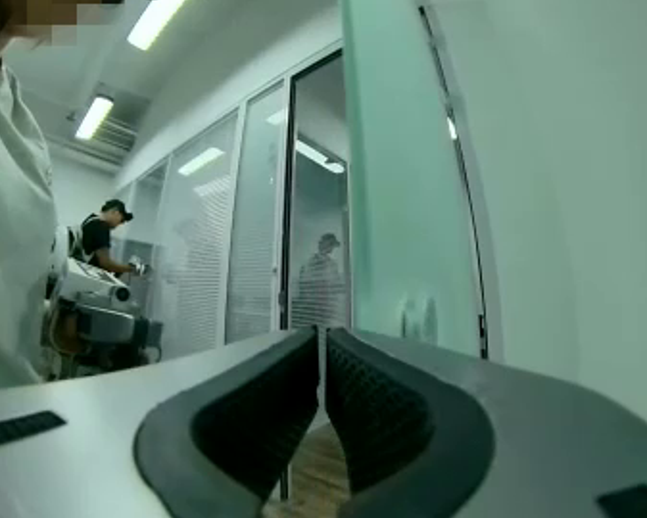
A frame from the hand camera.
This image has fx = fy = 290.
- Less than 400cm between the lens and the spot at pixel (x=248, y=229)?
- yes
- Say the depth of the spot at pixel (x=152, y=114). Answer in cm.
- Its depth is about 322.4cm.
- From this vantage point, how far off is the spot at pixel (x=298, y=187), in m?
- It's 1.361m away.
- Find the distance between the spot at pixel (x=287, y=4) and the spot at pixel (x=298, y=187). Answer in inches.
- Best guess: 57.1in.
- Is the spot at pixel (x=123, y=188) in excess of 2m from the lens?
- yes
